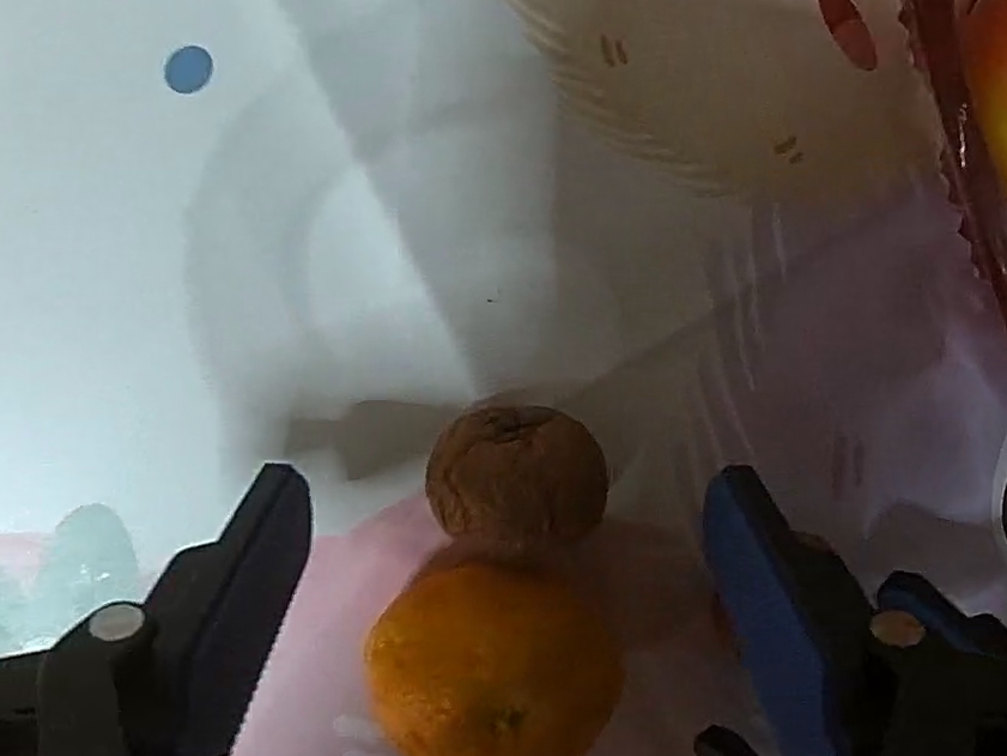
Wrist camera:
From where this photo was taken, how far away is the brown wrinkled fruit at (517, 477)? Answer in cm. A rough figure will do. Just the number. 12
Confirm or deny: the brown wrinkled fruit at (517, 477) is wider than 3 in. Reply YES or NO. NO
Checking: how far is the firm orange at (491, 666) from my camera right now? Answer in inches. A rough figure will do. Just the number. 4
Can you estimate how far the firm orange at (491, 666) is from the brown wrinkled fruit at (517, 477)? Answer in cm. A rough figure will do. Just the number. 3
